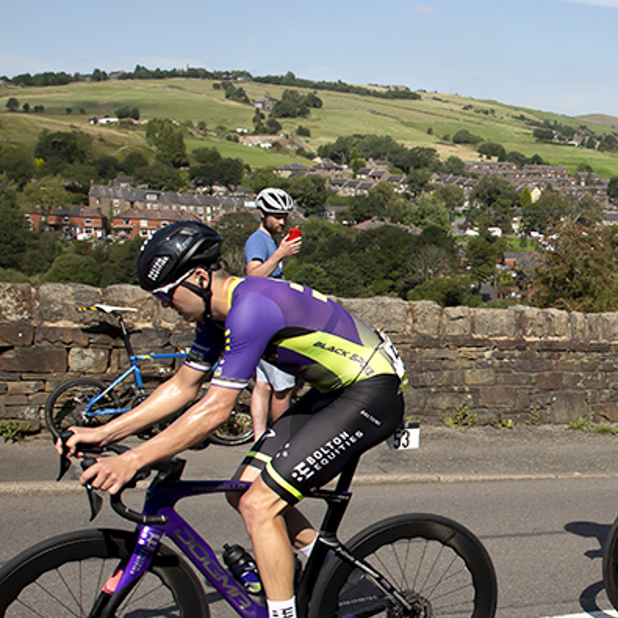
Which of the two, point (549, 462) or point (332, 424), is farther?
point (549, 462)

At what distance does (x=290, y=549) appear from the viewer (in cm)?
350

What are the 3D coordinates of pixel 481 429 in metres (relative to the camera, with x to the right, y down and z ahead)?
(2.12, 1.48, 10.41)

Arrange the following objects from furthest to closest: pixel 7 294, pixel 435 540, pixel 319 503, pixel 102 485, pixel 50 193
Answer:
pixel 50 193 > pixel 7 294 > pixel 319 503 > pixel 435 540 > pixel 102 485

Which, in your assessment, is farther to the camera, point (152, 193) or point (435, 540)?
point (152, 193)

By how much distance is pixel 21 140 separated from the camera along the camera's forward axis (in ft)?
254

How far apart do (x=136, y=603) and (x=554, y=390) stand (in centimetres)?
826

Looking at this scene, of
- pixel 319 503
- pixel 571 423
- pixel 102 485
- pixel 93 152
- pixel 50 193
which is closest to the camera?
pixel 102 485

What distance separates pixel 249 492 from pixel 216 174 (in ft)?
254

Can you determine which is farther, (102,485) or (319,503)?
(319,503)

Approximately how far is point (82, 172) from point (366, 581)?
2324 inches

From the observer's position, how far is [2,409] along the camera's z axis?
9.11m

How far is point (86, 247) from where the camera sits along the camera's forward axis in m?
23.6

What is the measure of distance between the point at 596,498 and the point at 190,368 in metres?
5.38

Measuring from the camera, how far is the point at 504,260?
1603 inches

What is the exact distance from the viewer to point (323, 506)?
7.26m

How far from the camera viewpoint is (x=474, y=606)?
12.6 ft

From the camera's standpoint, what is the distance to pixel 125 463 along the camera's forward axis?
3.20m

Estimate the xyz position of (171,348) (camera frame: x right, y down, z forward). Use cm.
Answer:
(-147, 44, 950)

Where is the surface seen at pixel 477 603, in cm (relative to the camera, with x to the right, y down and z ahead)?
(78, 136, 383)

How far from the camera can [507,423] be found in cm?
1062

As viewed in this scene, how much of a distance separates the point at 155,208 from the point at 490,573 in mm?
35614

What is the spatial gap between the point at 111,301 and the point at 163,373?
3.06 feet
